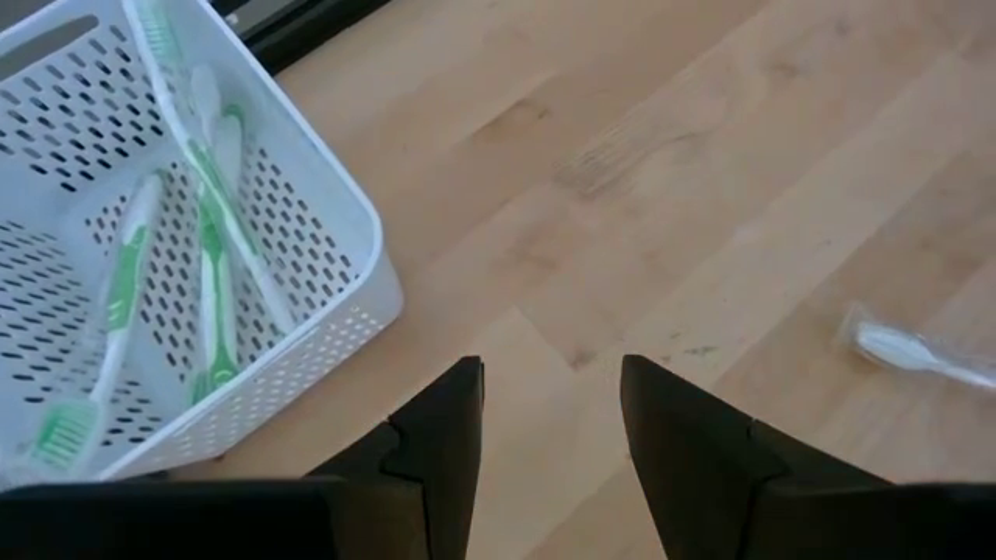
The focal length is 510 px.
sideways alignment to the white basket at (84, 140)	Left: 23 centimeters.
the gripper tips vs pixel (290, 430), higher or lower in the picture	Higher.
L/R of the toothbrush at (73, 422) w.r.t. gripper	Left.
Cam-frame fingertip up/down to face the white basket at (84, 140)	Up.
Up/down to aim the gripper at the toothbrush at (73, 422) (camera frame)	Down.
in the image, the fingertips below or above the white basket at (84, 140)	Below.
